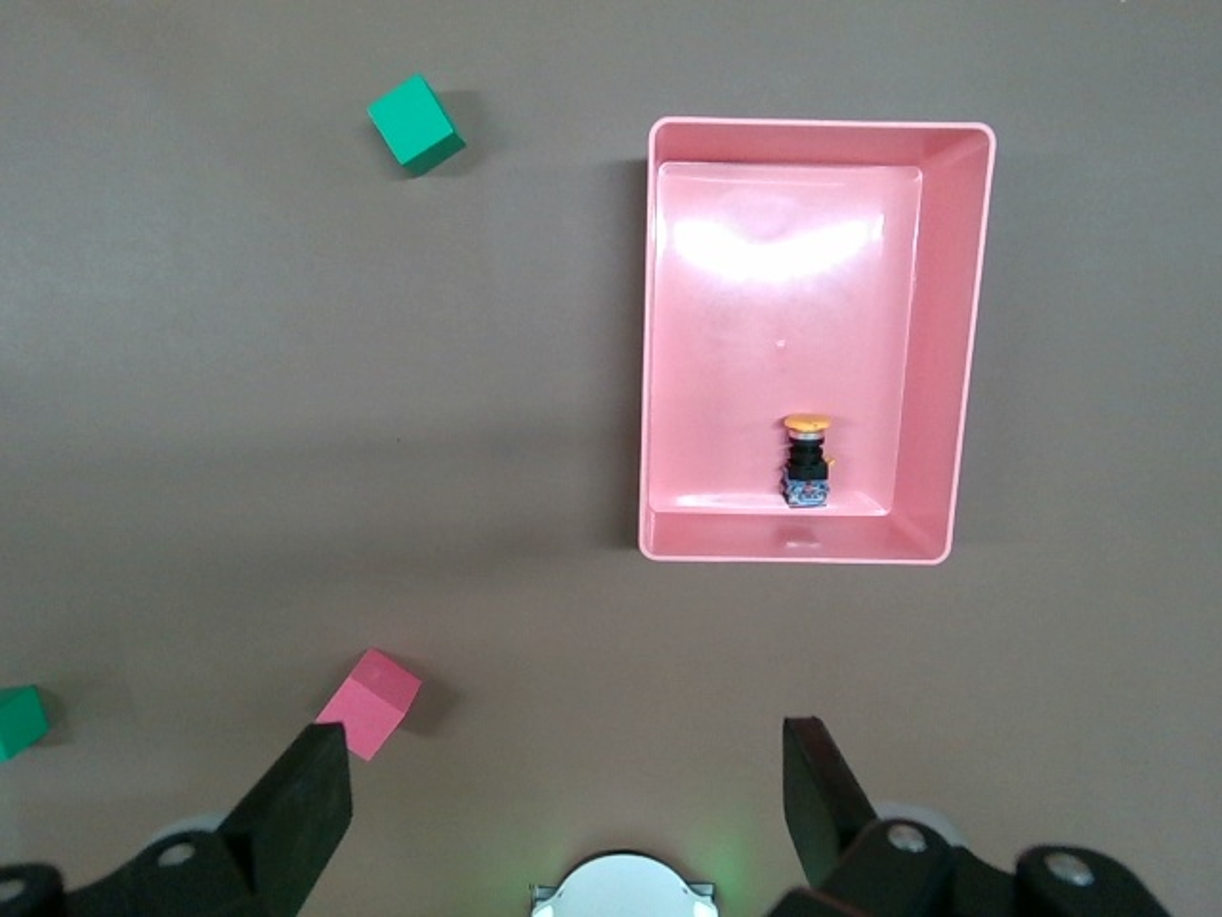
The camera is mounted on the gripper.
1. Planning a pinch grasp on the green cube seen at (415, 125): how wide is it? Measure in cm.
About 5.1 cm
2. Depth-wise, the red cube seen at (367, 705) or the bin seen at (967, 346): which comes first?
The bin
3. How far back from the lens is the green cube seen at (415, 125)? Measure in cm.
About 55.6 cm
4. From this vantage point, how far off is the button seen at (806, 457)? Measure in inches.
About 24.7 in
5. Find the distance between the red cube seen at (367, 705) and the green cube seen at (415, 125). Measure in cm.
About 48.0 cm
